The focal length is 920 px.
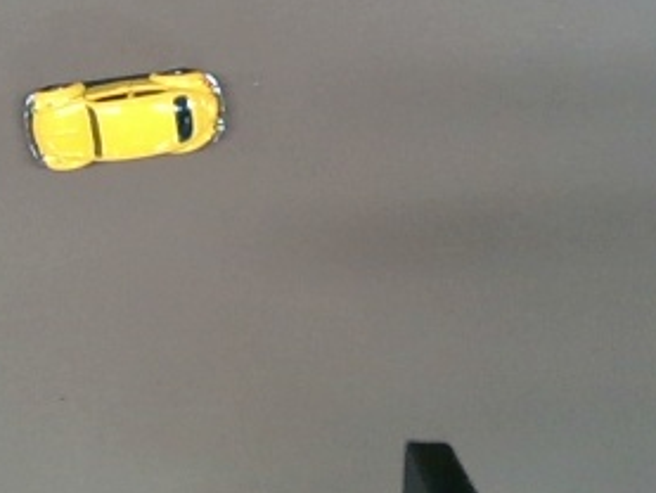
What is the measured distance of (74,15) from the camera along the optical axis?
0.496 m

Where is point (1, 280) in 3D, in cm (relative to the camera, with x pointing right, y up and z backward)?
(-19.9, -2.2, -54.6)

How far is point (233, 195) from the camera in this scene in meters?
0.550

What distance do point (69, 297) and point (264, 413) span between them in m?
0.146

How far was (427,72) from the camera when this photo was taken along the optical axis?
541mm

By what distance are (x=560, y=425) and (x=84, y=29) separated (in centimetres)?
39.8

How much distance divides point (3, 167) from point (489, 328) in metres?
0.318

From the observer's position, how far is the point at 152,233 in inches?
21.67

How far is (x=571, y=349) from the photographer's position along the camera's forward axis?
24.49 inches

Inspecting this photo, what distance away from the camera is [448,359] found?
0.611 metres

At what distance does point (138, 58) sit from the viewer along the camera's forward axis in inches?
20.11

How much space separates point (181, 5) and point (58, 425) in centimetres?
27.9

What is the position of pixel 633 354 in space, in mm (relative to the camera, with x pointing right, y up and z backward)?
(193, -66, -630)

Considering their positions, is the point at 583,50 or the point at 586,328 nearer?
the point at 583,50

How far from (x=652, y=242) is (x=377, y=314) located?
0.176 metres

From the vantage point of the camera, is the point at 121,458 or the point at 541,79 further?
the point at 121,458

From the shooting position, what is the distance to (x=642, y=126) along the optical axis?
0.574 meters

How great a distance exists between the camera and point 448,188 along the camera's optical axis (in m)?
0.569

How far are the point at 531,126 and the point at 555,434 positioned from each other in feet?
0.691

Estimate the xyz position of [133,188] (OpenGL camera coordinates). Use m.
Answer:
(-0.116, 0.034, -0.539)
